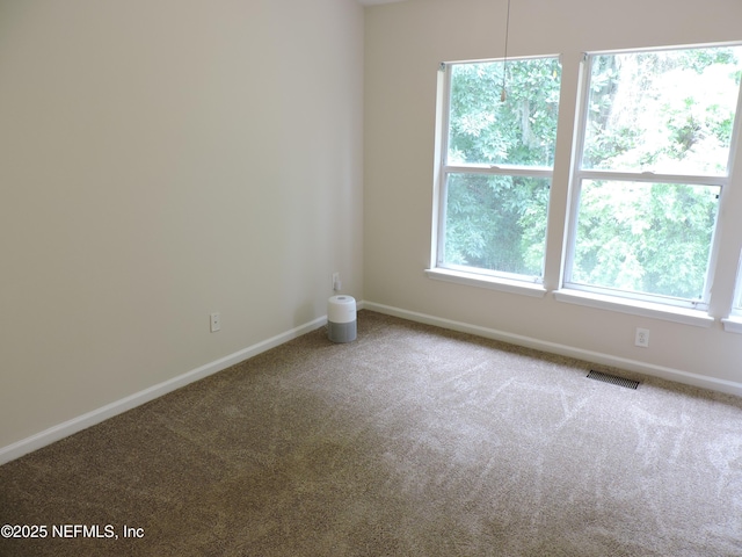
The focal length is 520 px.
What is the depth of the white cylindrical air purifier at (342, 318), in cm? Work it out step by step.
Endpoints: (342, 294), (342, 343)
Real size ≈ 34.6 cm
Size in the image = 343 − 294 = 49 px
Distance from the camera = focal length × real size ÷ size in the image = 520 × 34.6 ÷ 49 = 367.2 cm
